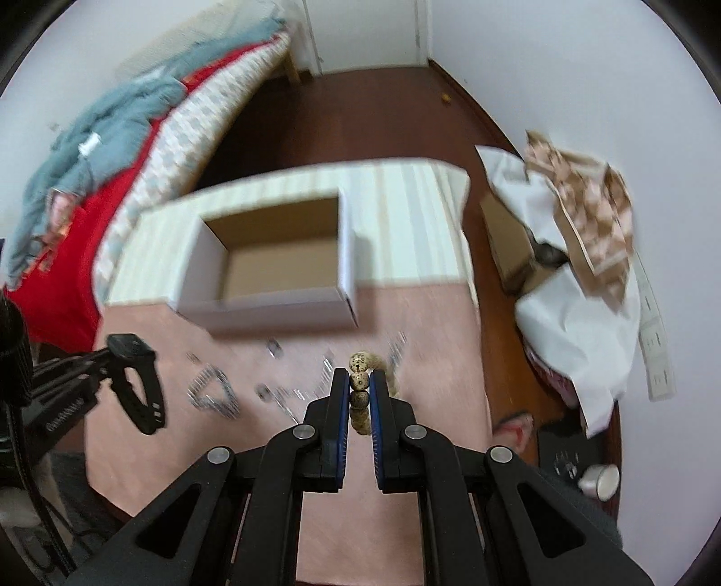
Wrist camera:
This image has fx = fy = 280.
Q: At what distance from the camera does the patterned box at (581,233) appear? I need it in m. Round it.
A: 0.51 meters.
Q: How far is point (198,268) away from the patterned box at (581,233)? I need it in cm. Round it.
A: Looks like 78 centimeters.
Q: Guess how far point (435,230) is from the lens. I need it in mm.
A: Maybe 320 millimeters.
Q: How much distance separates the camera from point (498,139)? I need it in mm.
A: That's 1019 millimeters.
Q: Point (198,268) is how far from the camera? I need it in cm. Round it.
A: About 28 centimeters.
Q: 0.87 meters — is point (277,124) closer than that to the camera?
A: Nope
